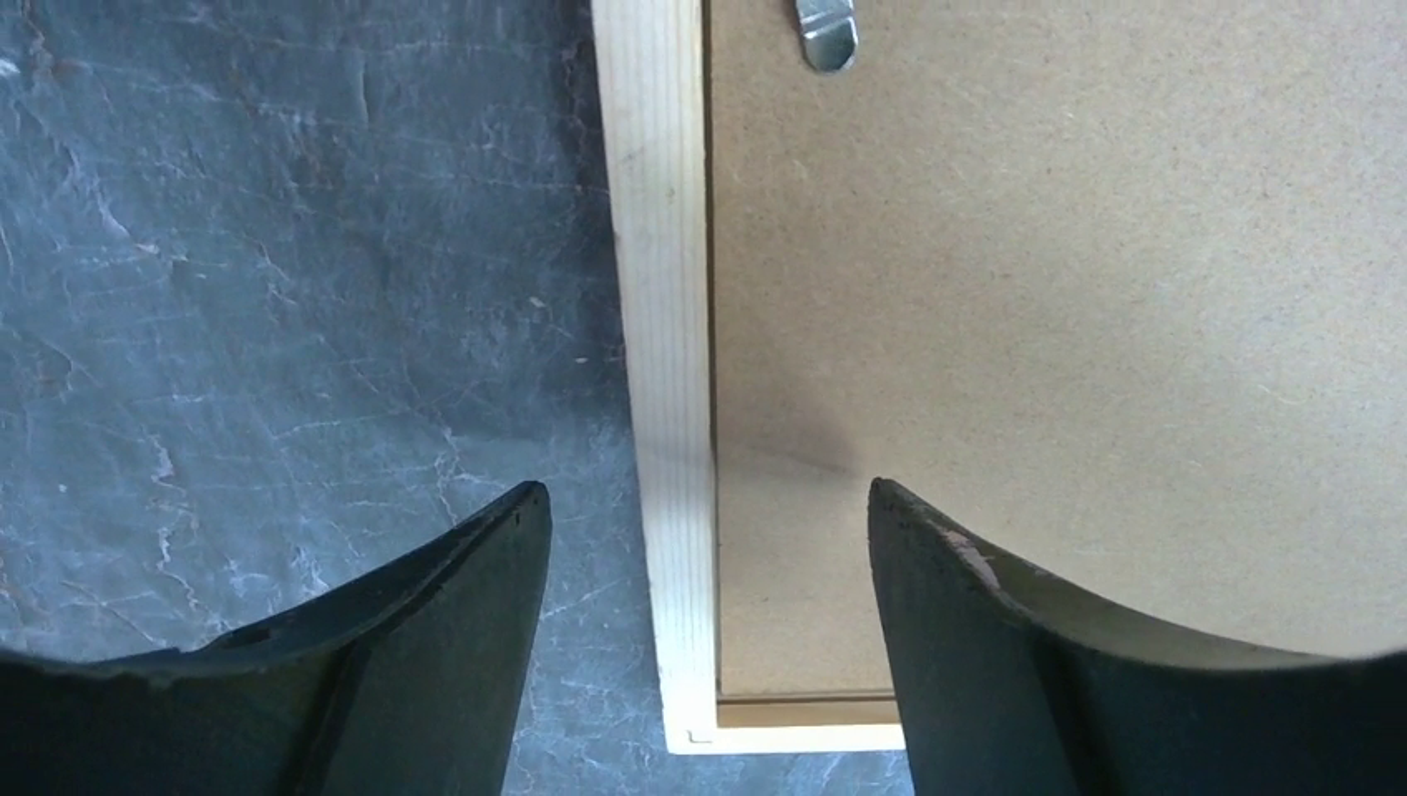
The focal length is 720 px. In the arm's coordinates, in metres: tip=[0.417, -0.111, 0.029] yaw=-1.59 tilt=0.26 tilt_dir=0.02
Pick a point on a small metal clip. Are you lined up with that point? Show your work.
Small metal clip: at (833, 37)
Spot straight below the gripper: (705, 465)
Offset right in the picture: about 0.021 m
Offset up in the picture: about 0.082 m
Picture right, in the arm's axes = (cos(yaw), sin(yaw)) = (cos(-1.59), sin(-1.59)) = (-0.019, -1.000)
Picture up, in the arm's axes = (-sin(yaw), cos(yaw)) = (1.000, -0.019)
Move = offset right * picture right + offset up * picture up = 0.021 * (-0.019, -1.000) + 0.082 * (1.000, -0.019) = (0.082, -0.023) m
New position = tip + move = (0.417, -0.111) + (0.082, -0.023) = (0.499, -0.134) m
Length of the move = sqrt(0.082^2 + (-0.023)^2) = 0.085 m
Lined up (within 0.02 m)? 0.085 >= 0.02, so no
